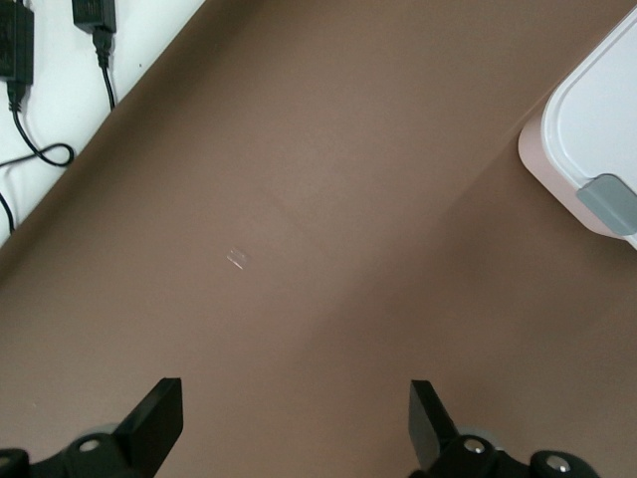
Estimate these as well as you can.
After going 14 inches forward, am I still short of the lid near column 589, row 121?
Nope.
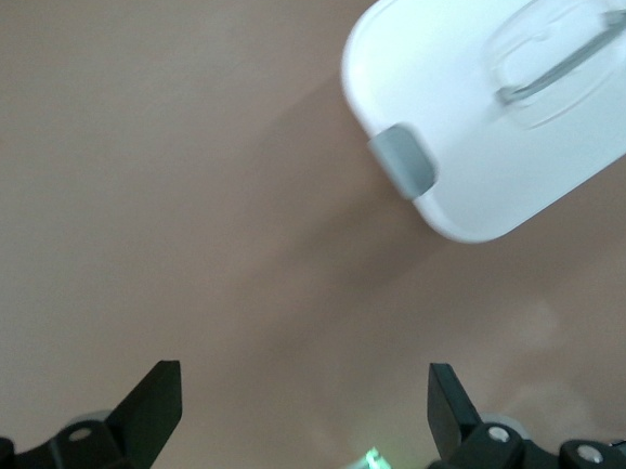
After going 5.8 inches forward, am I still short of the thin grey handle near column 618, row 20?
Yep.
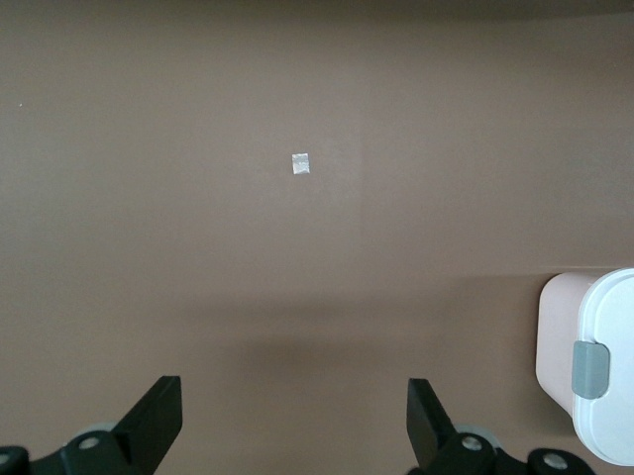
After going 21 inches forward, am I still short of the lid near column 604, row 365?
Nope.
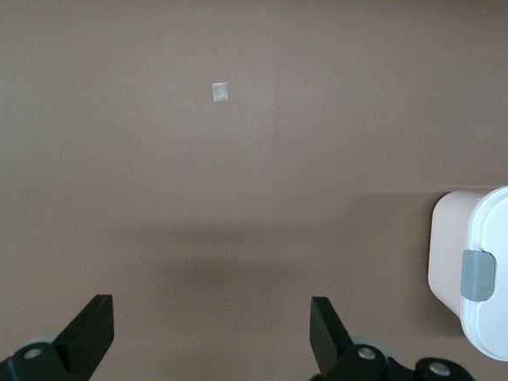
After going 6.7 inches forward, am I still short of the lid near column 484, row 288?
Yep.
